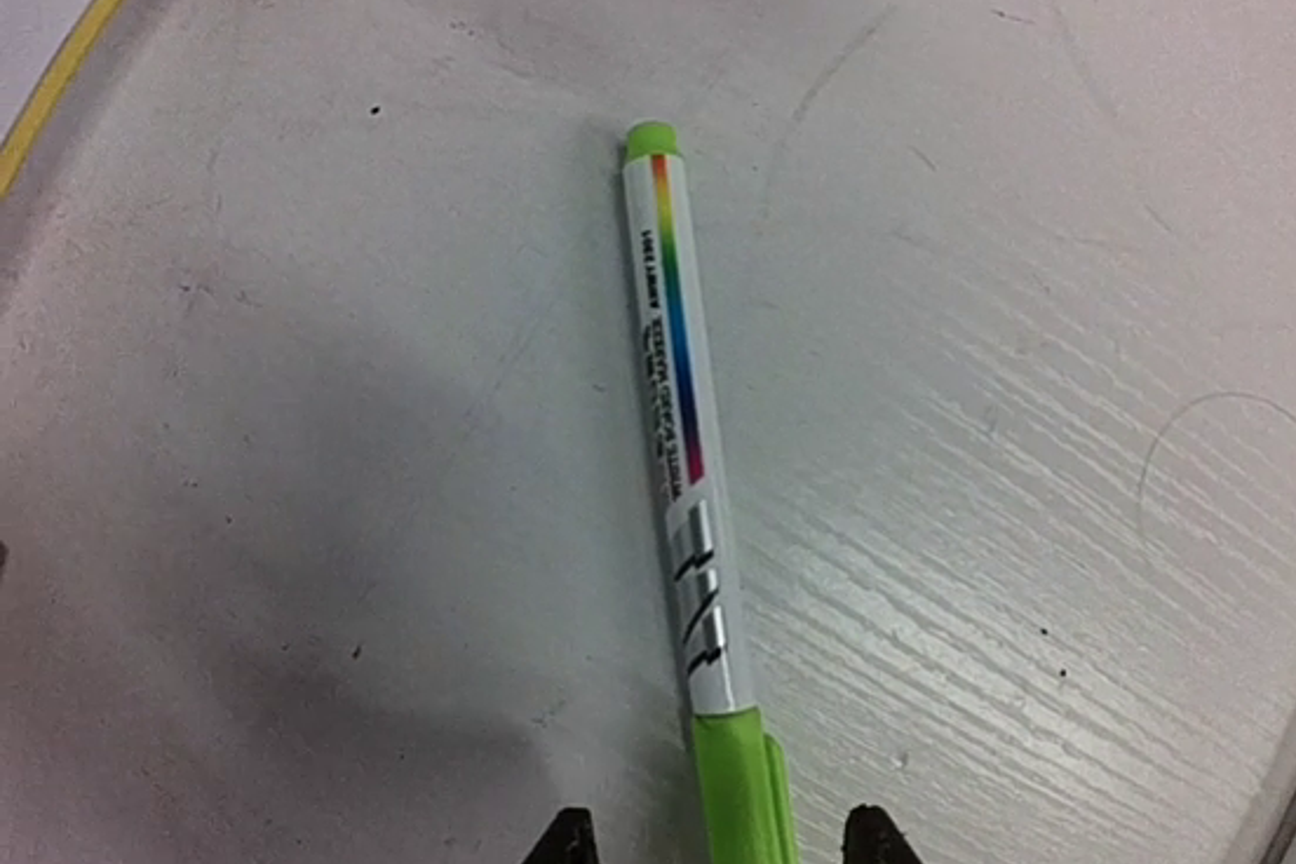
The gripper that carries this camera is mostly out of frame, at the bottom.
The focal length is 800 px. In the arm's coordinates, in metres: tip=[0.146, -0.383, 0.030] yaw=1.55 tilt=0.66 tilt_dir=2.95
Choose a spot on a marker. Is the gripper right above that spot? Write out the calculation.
Marker: at (743, 773)
Spot straight below the gripper: (712, 788)
Gap right in the picture ≈ 0.005 m
Gap up in the picture ≈ 0.002 m
Picture right, in the arm's axes = (cos(yaw), sin(yaw)) = (cos(1.55), sin(1.55)) = (0.021, 1.000)
Picture up, in the arm's axes = (-sin(yaw), cos(yaw)) = (-1.000, 0.021)
Move = gap right × picture right + gap up × picture up = 0.005 × (0.021, 1.000) + 0.002 × (-1.000, 0.021) = (-0.002, 0.005) m
New position = tip + move = (0.146, -0.383) + (-0.002, 0.005) = (0.144, -0.378) m
Length of the move = √((-0.002)² + 0.005²) = 0.005 m
Lined up (within 0.02 m)? 0.005 < 0.02, so yes
